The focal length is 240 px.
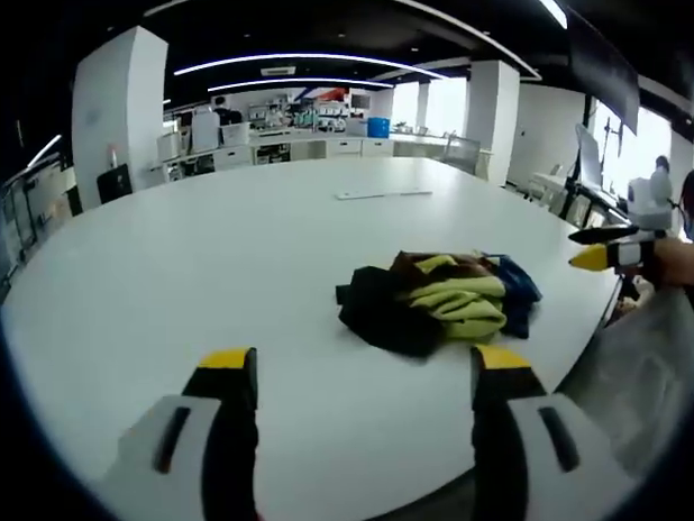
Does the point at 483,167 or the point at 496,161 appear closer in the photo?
the point at 483,167

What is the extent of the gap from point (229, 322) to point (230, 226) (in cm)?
28.3

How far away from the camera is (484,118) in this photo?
341.4 cm

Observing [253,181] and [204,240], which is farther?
[253,181]

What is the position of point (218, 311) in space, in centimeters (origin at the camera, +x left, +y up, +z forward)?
(16.3, -6.5, 26.4)

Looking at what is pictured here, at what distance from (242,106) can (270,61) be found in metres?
1.54

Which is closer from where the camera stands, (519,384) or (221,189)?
(519,384)

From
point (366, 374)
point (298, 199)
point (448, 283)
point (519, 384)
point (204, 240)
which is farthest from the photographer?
point (298, 199)

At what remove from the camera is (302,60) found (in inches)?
171.08

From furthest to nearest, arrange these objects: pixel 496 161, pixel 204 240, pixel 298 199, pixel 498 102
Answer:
pixel 496 161, pixel 498 102, pixel 298 199, pixel 204 240

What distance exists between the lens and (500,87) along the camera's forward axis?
2.81 m

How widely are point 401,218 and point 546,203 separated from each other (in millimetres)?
2520

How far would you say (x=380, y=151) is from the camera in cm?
252.3

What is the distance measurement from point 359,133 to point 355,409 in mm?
3183

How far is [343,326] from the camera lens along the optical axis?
0.26 metres

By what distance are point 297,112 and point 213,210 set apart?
6100 mm

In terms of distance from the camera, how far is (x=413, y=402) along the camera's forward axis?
177 millimetres

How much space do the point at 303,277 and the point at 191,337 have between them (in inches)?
6.85

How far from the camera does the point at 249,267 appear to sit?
0.34 meters

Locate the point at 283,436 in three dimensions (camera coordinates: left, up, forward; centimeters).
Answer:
(5.4, -14.4, 14.9)

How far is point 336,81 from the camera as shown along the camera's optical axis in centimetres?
568.9

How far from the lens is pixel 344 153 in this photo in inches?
95.11

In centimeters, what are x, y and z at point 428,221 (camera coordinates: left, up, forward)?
(-17.7, 8.4, 49.0)
